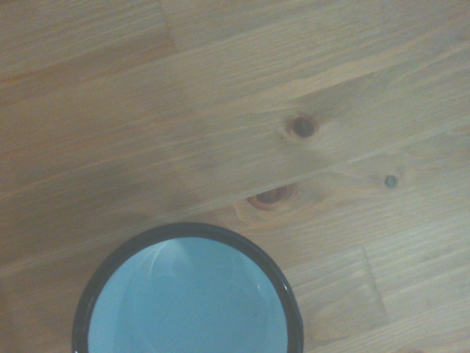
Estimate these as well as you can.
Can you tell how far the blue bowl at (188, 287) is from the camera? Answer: I'd say 25.1cm.
